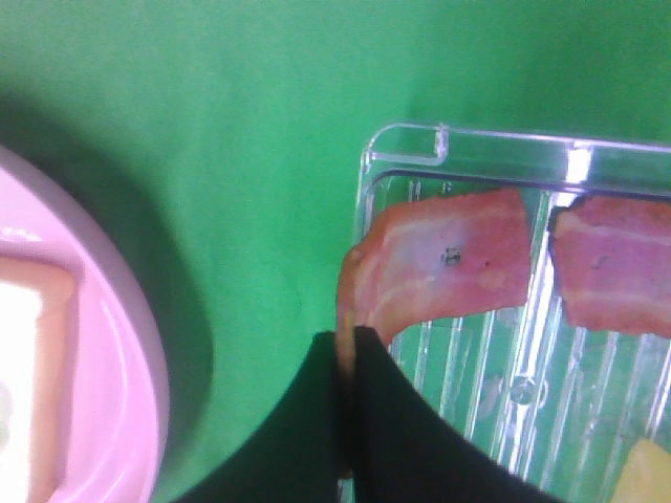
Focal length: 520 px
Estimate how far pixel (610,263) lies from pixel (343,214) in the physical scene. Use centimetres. 9.3
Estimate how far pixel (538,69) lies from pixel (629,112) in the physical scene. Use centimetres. 3.3
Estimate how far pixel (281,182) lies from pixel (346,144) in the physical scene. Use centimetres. 2.8
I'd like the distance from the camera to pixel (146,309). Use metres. 0.187
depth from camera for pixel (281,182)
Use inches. 7.5
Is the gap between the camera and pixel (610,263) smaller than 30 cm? yep
